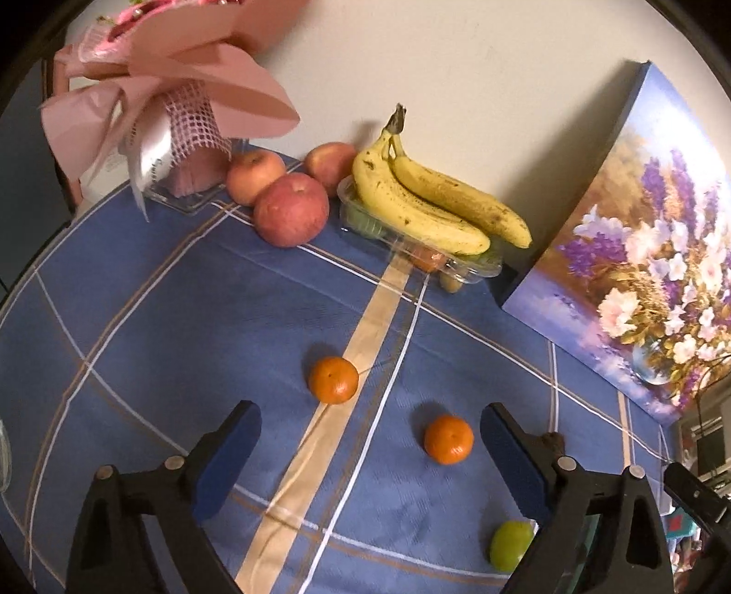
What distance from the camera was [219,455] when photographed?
0.068 m

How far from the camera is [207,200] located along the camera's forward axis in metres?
0.287

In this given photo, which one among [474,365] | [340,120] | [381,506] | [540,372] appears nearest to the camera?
[381,506]

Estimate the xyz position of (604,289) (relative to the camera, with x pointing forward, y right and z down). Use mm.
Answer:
(256, 293, -17)

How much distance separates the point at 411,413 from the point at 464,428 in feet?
0.150

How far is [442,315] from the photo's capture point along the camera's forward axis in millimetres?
284

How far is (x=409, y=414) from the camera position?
0.695 feet

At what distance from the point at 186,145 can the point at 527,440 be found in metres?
0.276

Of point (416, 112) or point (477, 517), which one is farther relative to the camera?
point (416, 112)

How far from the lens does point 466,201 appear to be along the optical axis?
274 millimetres

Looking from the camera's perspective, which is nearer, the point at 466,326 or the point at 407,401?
the point at 407,401

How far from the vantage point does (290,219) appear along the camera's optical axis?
9.75 inches

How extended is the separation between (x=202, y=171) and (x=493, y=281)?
0.380 metres

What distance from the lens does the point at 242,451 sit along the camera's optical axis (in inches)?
3.29

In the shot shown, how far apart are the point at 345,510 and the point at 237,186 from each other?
31.8 cm

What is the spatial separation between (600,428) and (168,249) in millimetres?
572

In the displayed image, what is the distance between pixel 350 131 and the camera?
327mm

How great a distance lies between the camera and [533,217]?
32.2cm

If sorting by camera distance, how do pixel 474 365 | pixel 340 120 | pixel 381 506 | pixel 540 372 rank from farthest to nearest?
pixel 340 120 > pixel 540 372 > pixel 474 365 > pixel 381 506

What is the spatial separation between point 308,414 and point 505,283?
30.2 cm

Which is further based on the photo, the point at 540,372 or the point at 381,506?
the point at 540,372

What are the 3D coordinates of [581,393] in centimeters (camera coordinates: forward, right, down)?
(28.0, 28.8, 12.1)

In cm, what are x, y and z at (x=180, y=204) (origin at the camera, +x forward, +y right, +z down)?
(26.9, -21.6, -11.3)
